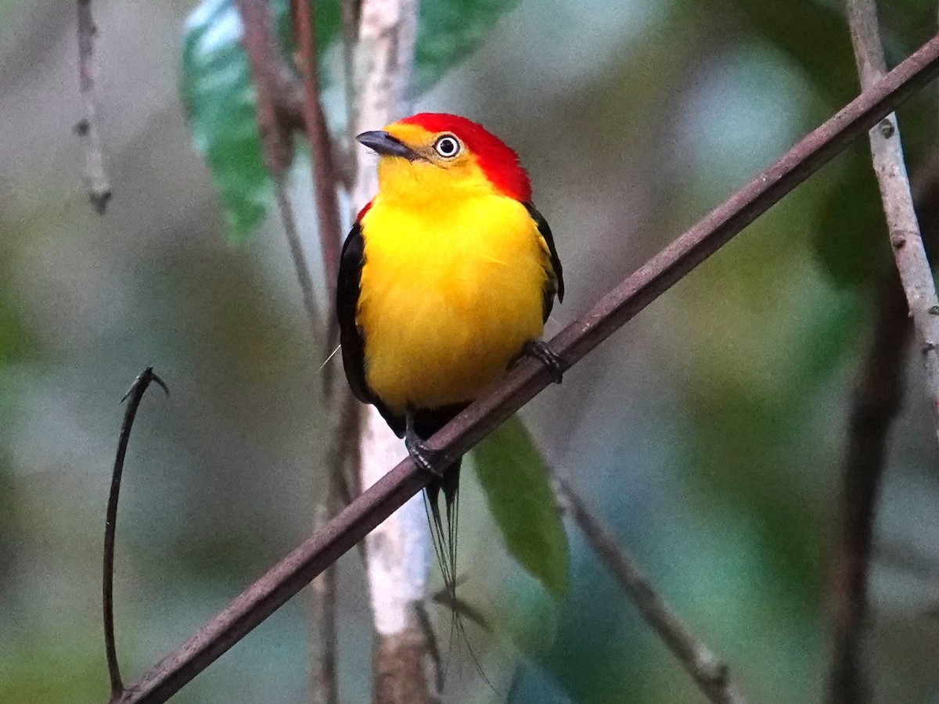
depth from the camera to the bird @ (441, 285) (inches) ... 13
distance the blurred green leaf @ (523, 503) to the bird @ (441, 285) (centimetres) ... 5
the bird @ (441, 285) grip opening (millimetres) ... 49
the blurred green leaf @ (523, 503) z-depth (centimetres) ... 36
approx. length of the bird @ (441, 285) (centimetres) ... 11
